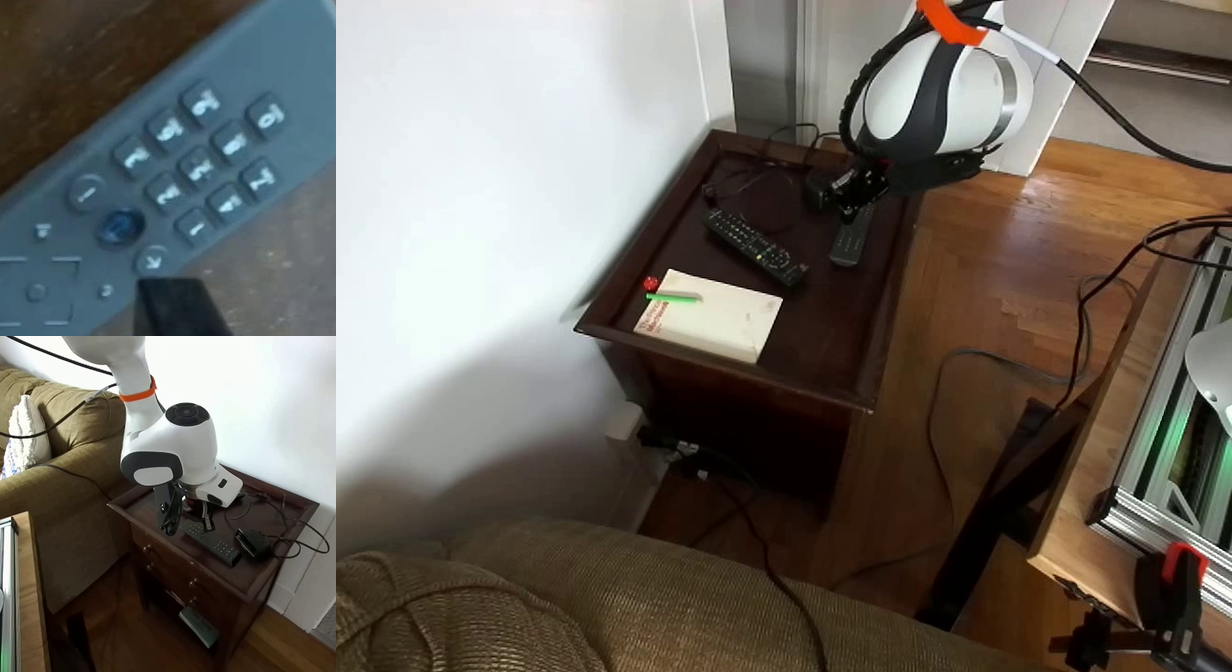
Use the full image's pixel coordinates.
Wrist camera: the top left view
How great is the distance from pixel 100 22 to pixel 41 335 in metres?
0.078

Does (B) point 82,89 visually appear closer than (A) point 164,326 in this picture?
No

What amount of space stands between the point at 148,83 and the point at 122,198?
2.7cm

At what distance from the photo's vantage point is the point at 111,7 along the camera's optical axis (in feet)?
0.581

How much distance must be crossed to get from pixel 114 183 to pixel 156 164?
0.034ft

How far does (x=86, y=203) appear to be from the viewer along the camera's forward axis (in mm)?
169

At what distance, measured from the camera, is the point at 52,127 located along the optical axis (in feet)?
0.604

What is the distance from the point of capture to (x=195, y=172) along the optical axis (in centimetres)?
17.5

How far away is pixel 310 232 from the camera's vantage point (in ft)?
0.748

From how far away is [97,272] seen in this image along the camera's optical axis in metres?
0.181

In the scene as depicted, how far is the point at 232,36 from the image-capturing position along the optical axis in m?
0.164

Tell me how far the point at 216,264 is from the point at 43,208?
7.0 centimetres

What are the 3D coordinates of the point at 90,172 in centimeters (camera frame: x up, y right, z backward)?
(-0.1, -1.7, -16.8)

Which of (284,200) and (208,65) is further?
(284,200)

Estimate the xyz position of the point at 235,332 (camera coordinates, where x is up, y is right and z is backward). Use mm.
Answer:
(-51, 21, -235)

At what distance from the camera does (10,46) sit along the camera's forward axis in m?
0.172

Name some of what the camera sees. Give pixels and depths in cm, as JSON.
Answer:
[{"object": "grey remote control", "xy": [36, 280], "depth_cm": 17.6}]

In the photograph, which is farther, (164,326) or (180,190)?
(180,190)
